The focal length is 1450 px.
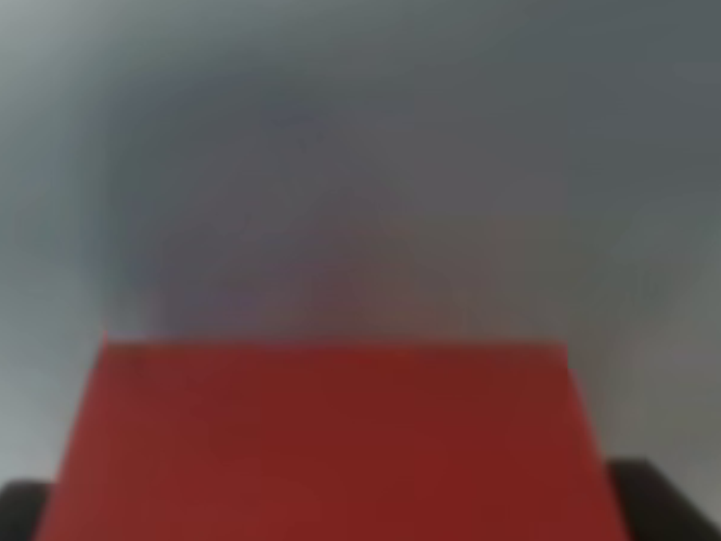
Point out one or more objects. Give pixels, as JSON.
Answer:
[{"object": "red cube", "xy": [334, 513]}]

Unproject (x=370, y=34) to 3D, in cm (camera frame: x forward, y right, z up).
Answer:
(12.4, 0.1, 2.0)

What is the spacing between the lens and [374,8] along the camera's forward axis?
122mm

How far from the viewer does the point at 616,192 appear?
133 millimetres

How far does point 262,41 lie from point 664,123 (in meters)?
0.036

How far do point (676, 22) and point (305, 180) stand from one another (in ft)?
0.114

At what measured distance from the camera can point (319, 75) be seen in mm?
126

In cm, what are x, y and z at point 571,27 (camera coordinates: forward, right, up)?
(12.4, 1.8, 2.1)

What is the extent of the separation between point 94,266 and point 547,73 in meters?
0.044

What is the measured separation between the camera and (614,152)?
0.429ft

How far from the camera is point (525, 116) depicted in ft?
0.422

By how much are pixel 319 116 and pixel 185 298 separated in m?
0.022

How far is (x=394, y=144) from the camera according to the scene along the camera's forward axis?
0.426ft

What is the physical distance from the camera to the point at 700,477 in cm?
14.5

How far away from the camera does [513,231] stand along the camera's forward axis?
13.4cm
